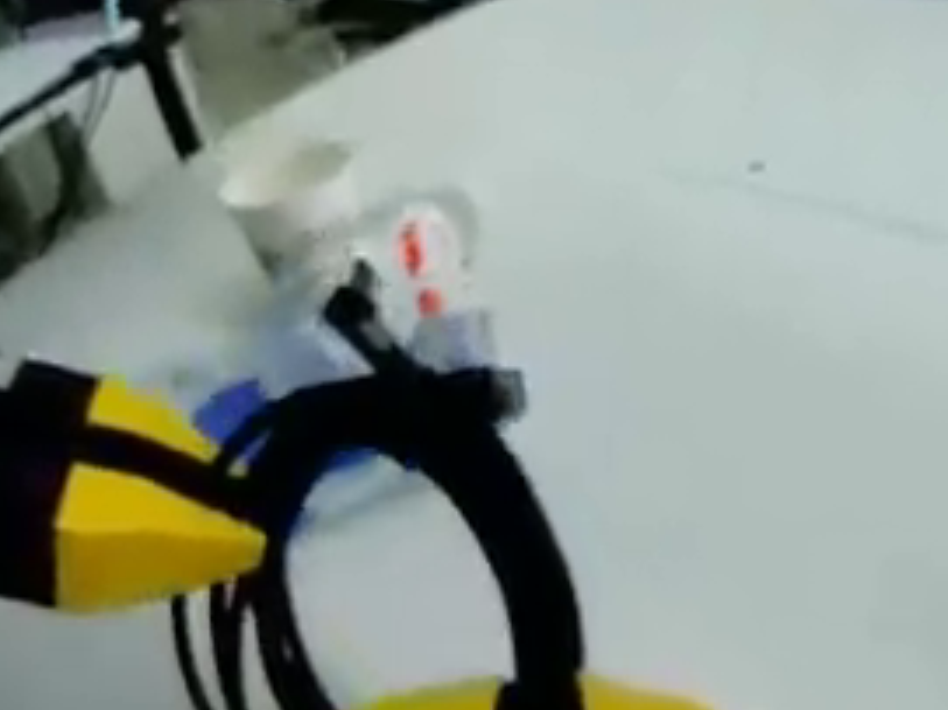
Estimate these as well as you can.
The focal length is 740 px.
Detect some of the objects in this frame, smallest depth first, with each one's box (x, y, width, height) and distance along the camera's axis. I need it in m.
1. blue plastic packet: [189, 311, 308, 207], 0.334 m
2. white paper cup: [220, 140, 140, 136], 0.340 m

